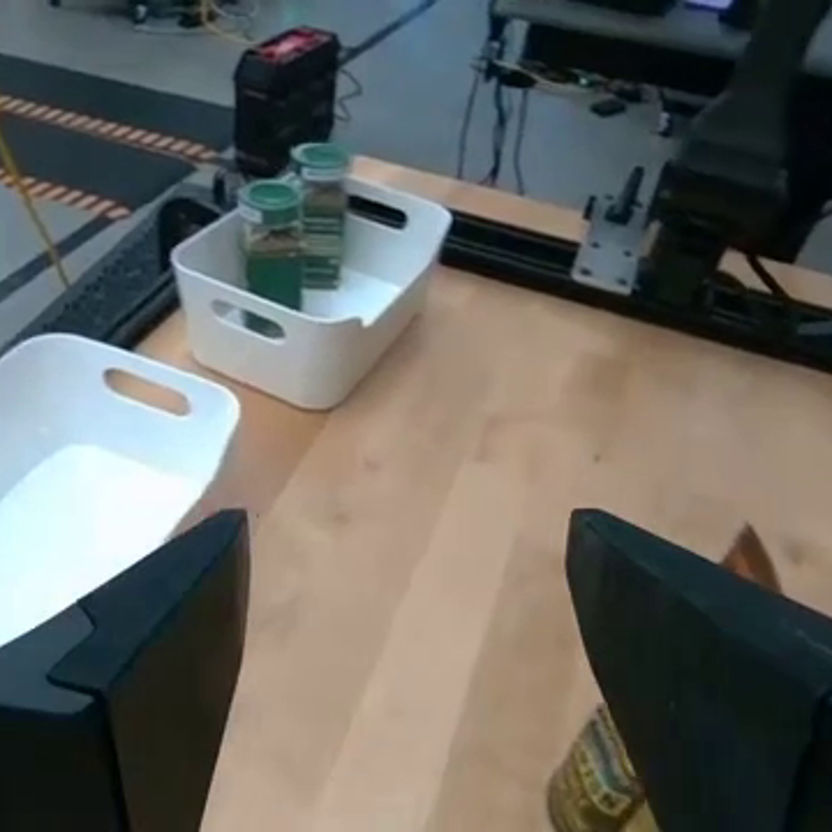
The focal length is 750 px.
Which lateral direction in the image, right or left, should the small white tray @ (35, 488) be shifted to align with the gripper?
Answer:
Right
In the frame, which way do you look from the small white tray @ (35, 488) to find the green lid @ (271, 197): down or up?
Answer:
Up
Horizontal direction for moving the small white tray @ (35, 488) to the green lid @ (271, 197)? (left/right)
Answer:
Right
